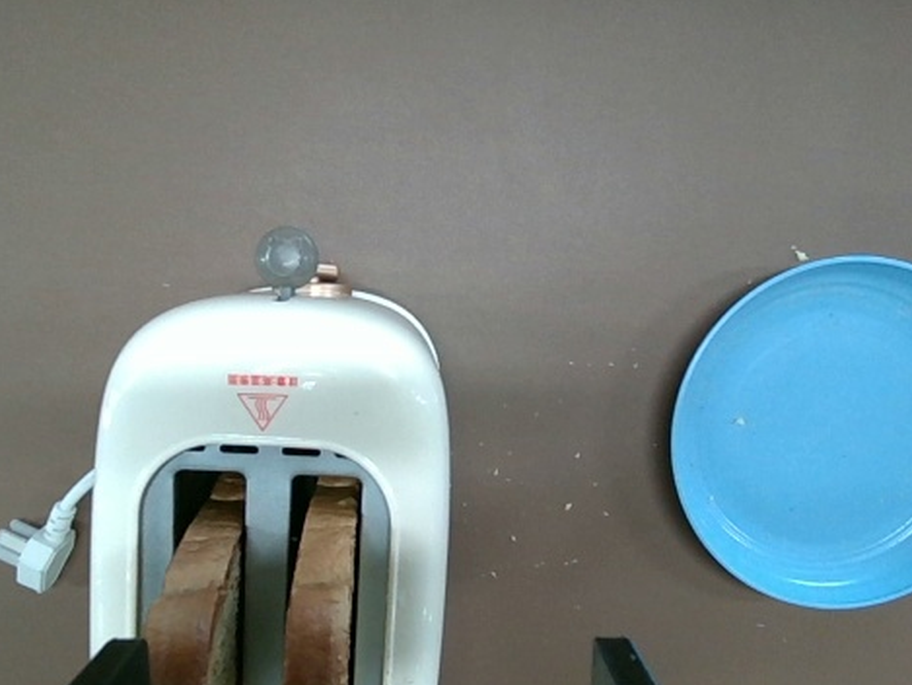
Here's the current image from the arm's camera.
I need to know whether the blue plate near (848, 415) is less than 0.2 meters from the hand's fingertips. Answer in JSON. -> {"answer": false}
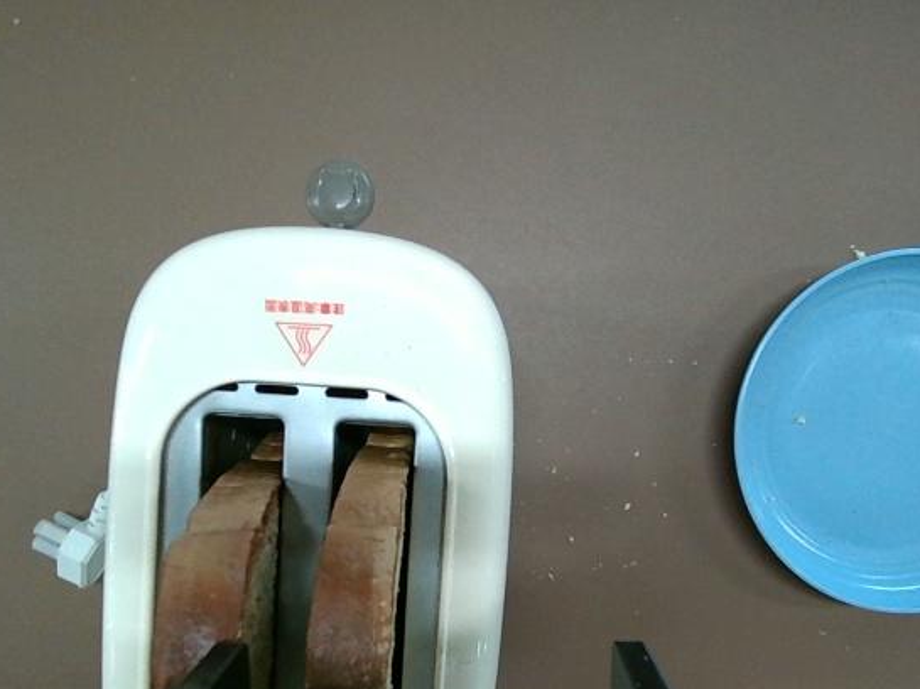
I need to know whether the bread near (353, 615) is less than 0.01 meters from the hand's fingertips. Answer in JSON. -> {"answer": false}
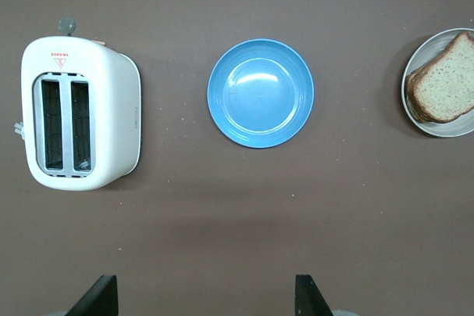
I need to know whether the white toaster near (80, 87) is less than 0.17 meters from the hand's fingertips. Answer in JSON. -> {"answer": false}
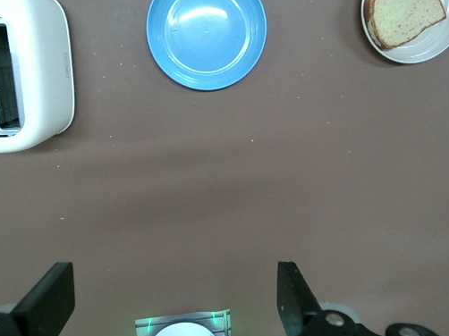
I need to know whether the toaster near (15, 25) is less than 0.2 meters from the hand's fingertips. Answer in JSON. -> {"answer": false}
